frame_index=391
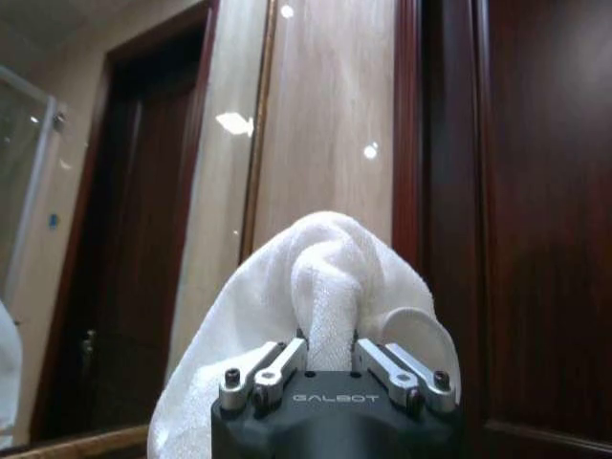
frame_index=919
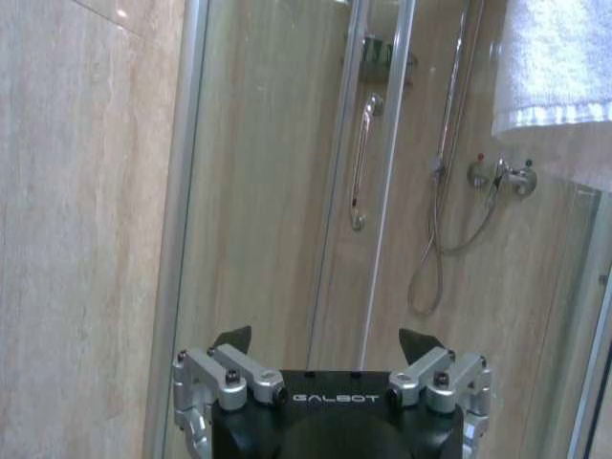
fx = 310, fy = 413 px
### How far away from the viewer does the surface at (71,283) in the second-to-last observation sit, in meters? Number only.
1.35

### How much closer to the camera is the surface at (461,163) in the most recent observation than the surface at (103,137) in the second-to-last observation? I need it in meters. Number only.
0.39

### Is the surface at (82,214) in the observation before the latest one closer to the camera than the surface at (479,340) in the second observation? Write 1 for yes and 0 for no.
0

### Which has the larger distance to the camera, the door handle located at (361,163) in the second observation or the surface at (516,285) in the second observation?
surface at (516,285) in the second observation

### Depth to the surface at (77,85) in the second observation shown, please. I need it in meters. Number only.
0.52

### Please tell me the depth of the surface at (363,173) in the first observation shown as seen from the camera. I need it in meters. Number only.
0.87

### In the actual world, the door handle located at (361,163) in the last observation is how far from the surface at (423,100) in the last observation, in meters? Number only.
0.89

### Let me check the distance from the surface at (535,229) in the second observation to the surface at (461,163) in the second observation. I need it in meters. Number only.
0.29

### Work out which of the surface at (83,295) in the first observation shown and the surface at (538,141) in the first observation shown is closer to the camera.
surface at (538,141) in the first observation shown

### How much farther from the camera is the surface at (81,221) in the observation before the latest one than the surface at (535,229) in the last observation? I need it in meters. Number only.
0.37

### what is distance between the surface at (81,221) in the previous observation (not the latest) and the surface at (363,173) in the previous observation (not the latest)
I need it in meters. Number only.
1.30

